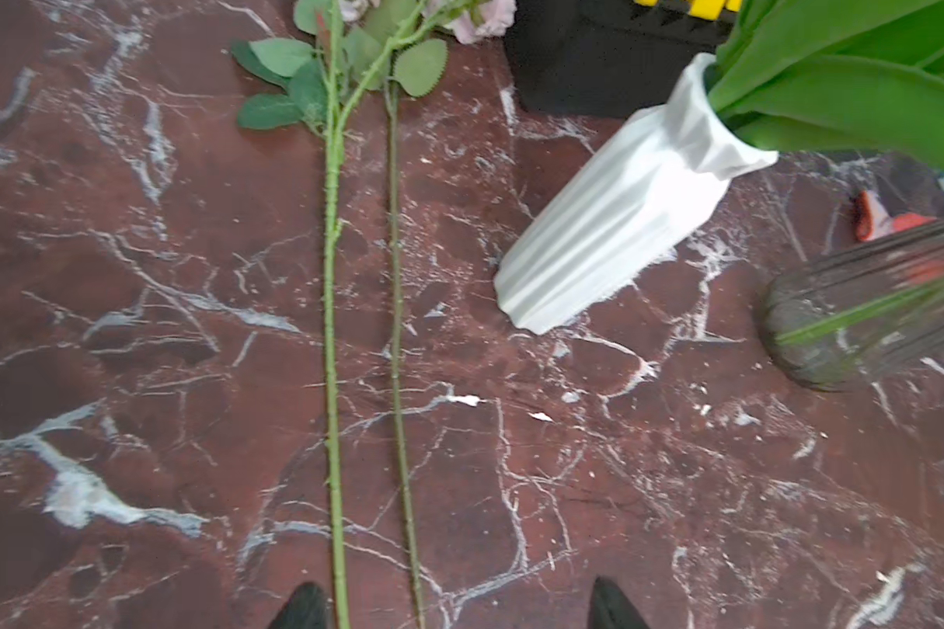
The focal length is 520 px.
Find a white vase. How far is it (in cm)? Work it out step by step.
Pixel: (621, 219)
Opposite edges: (587, 161), (669, 254)
Apparent span = sqrt((669 - 587)^2 + (254 - 161)^2) = 124 px
True span: about 6.0 cm
Depth = focal length * true span / apparent span = 520 * 6.0 / 124 = 25.2 cm
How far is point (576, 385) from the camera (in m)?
0.361
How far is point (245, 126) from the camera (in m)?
0.338
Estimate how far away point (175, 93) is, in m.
0.331
